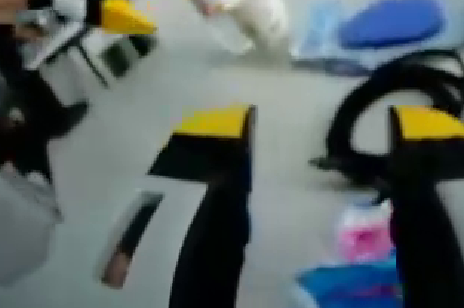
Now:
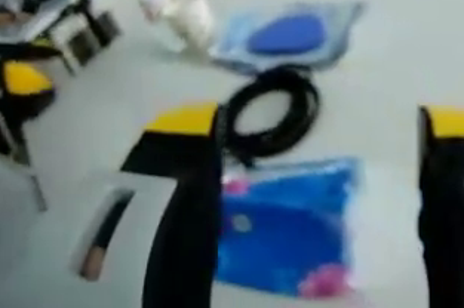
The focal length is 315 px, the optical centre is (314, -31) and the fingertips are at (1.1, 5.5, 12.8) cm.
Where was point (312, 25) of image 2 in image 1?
[423, 6]
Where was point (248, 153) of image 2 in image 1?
[371, 172]
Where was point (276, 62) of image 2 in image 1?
[388, 55]
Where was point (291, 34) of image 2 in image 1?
[398, 20]
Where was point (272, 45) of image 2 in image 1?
[375, 35]
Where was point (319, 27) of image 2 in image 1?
[433, 7]
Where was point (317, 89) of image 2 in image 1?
out of view
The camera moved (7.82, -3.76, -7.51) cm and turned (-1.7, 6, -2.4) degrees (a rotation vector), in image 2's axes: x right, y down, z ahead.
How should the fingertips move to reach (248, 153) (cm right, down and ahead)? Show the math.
Match in image 1: (371, 172)
Lens distortion: too large to triangulate
Depth by eye ≈ 23.2 cm
Right of the camera ≈ -5.7 cm
Down from the camera ≈ 15.7 cm
From the fingertips = (right, down, depth) - fingertips = (-5.7, 15.7, 23.2) - (1.1, 5.5, 12.8) = (-6.8, 10.2, 10.4) cm
Between the fingers? no
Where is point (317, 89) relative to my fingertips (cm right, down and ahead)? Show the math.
Match in image 1: out of view, so can't triangulate
Depth by eye ≈ 28.4 cm
Right of the camera ≈ 0.3 cm
Down from the camera ≈ 11.4 cm
From the fingertips = (right, down, depth) - fingertips = (0.3, 11.4, 28.4) - (1.1, 5.5, 12.8) = (-0.8, 5.9, 15.6) cm
Between the fingers? no
